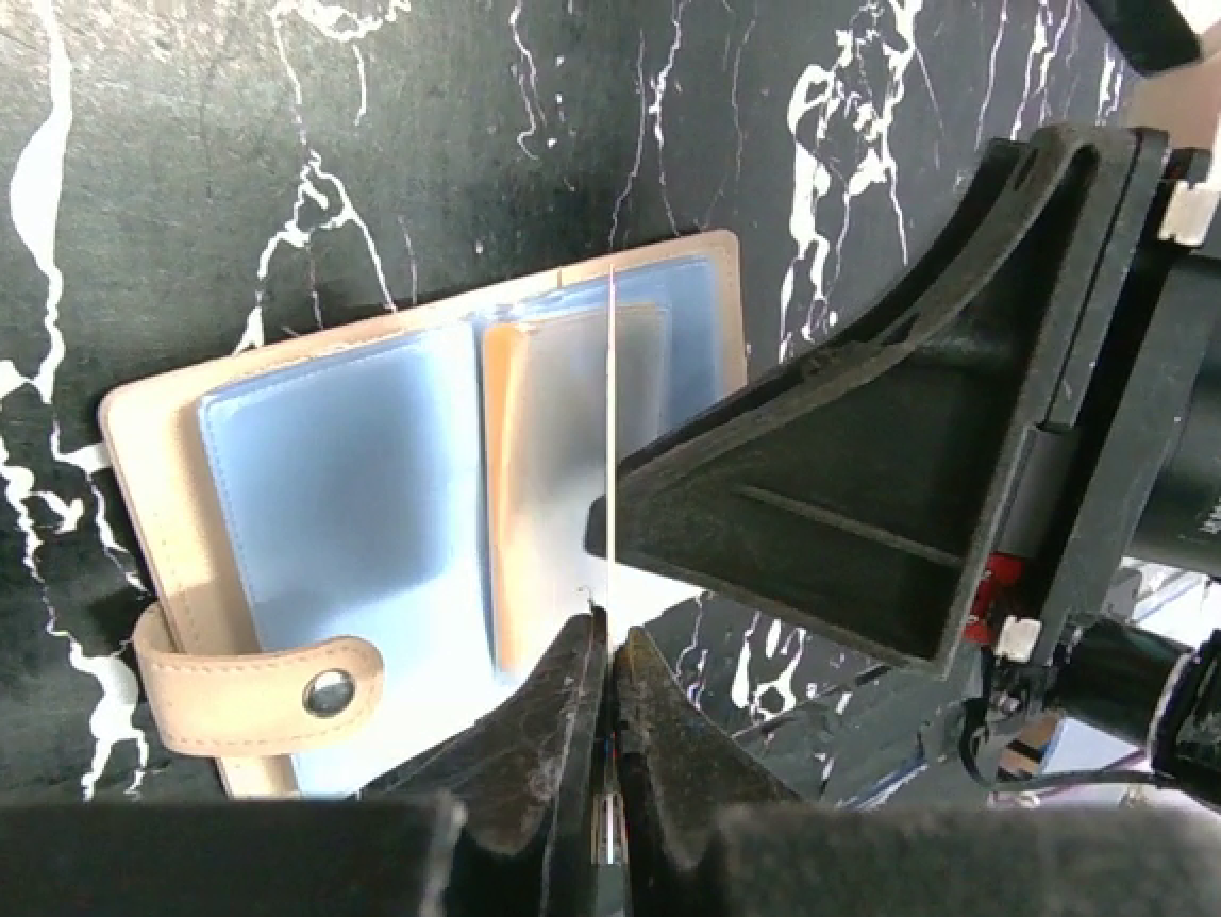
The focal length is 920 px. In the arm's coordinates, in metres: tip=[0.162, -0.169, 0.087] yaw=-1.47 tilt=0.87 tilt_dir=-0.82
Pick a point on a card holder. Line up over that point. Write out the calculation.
Card holder: at (303, 596)
Where the gripper would land: (398, 518)
Gap right in the image ≈ -0.023 m
Gap up in the image ≈ -0.010 m
Image right, in the arm's axes = (cos(yaw), sin(yaw)) = (cos(-1.47), sin(-1.47)) = (0.101, -0.995)
Image up, in the arm's axes = (-sin(yaw), cos(yaw)) = (0.995, 0.101)
Move = gap right × image right + gap up × image up = -0.023 × (0.101, -0.995) + (-0.010) × (0.995, 0.101) = (-0.012, 0.022) m
Goal = tip + move = (0.162, -0.169) + (-0.012, 0.022) = (0.150, -0.147) m
Distance to move = √((-0.012)² + 0.022²) = 0.025 m
Already lined up (within 0.02 m)? 0.025 ≥ 0.02, so no
